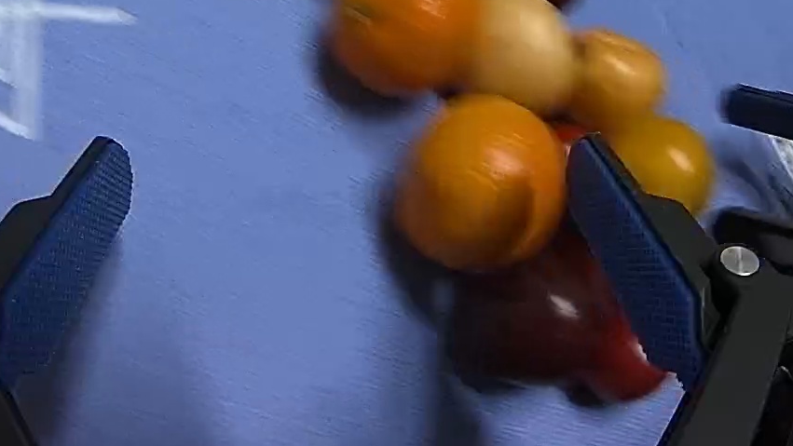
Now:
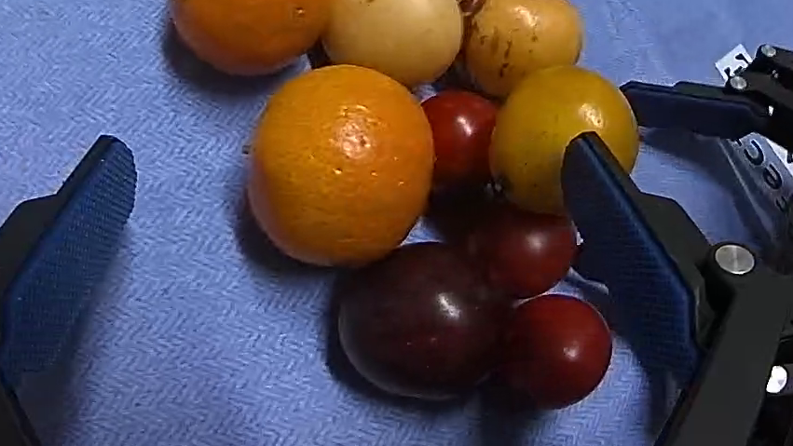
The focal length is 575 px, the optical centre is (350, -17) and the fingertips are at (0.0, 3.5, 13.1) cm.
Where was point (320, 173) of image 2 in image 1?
[483, 190]
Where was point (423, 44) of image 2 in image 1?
[548, 82]
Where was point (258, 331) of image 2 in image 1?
[392, 327]
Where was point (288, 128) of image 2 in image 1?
[453, 150]
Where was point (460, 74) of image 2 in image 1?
[570, 110]
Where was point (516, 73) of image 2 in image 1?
[617, 114]
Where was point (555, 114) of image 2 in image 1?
[656, 151]
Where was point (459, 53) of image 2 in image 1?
[574, 92]
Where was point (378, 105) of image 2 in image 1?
[526, 134]
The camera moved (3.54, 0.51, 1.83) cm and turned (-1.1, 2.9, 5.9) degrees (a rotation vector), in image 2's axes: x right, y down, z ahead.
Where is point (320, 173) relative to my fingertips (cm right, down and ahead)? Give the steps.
Same point in image 1: (483, 190)
Lens distortion: too large to triangulate
Depth ~ 11.0 cm
Right of the camera ~ -0.6 cm
Down from the camera ~ 3.8 cm
From the fingertips = (right, down, depth) - fingertips = (-0.6, 3.8, 11.0) - (0.0, 3.5, 13.1) = (-0.6, 0.3, -2.1) cm
Between the fingers? yes
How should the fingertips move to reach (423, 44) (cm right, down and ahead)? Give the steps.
Same point in image 1: (548, 82)
Lens distortion: too large to triangulate
Depth ~ 15.5 cm
Right of the camera = (x - centre x) * depth / focal length = (423 - 350) * 15.5 / 575 = 2.0 cm
Down from the camera = (y - centre y) * depth / focal length = (44 - (-17)) * 15.5 / 575 = 1.6 cm
From the fingertips = (right, down, depth) - fingertips = (2.0, 1.6, 15.5) - (0.0, 3.5, 13.1) = (2.0, -1.9, 2.4) cm
Between the fingers? no
